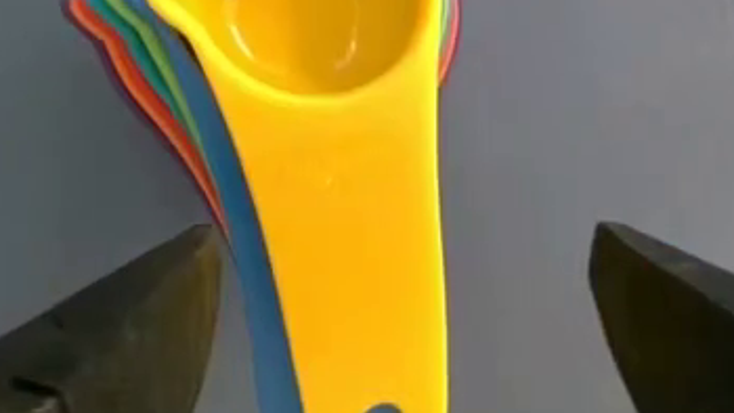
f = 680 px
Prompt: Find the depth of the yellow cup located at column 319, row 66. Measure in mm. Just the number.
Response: 137

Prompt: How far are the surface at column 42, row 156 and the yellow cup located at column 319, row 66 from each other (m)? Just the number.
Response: 0.097

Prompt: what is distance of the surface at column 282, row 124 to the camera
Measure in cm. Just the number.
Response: 12.5

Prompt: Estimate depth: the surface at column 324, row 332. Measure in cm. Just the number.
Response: 13.0

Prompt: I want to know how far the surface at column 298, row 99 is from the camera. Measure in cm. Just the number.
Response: 12.5

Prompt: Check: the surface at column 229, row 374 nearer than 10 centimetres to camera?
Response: No

